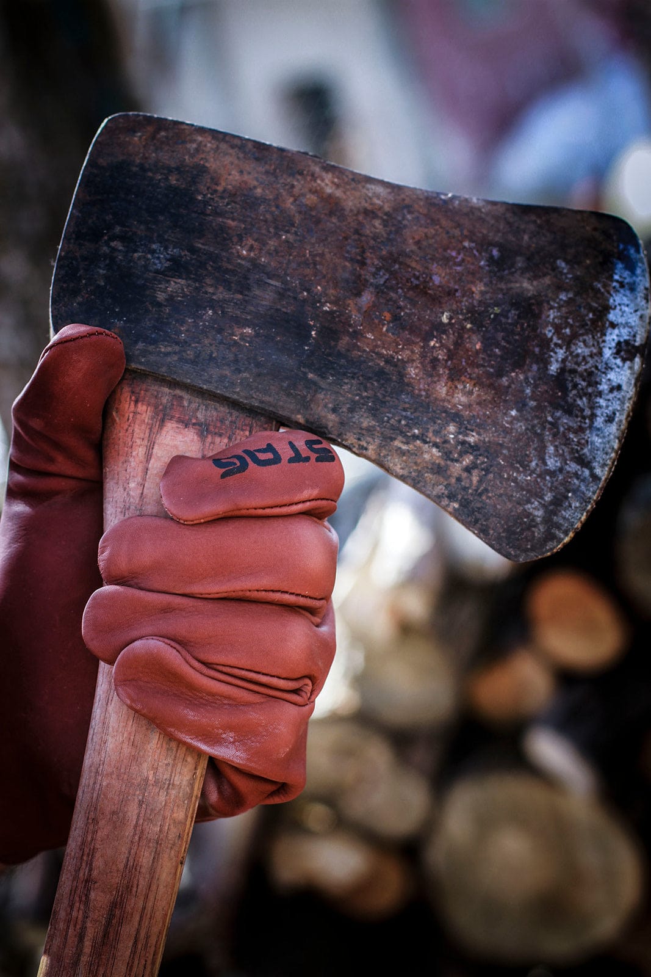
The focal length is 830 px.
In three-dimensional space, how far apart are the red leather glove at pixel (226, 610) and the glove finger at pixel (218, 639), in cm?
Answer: About 0.9 cm
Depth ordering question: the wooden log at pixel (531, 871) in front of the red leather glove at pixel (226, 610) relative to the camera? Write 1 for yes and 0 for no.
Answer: 0
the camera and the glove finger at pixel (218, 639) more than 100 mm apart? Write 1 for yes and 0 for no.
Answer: 1
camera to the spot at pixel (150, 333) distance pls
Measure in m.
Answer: About 0.275 m
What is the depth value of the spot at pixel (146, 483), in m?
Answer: About 0.268 m
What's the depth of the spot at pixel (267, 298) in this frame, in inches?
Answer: About 11.0 in
